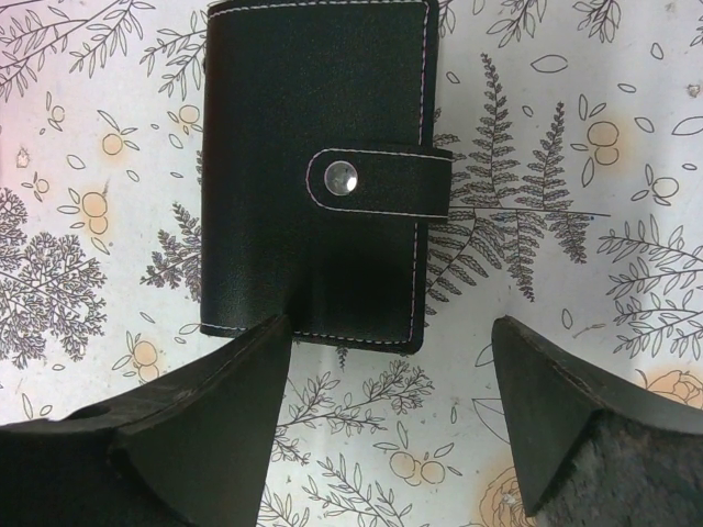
How far does the surface at (599, 157) lie from the point of view of this shot? Give it in cm.
14 centimetres
How far does the surface at (9, 88) lie from the point of view of this shot? Give it in cm.
20 centimetres
How far does the surface at (538, 172) lie from the point of view of this shot? Give it in cm.
14 centimetres
How far does the surface at (501, 58) lie from the point of view of this shot? Give it in cm.
14 centimetres
How far does the surface at (159, 286) lie from the point of view of this shot? Give it in cm.
18 centimetres
How far does the surface at (477, 156) lie from the point of view of this shot? Give it in cm.
15 centimetres
What distance is there between the surface at (9, 88) and the surface at (477, 156)? Give it in cm.
18 centimetres
What's the z-distance of the surface at (147, 478) from the camera? Give it in cm.
7 centimetres
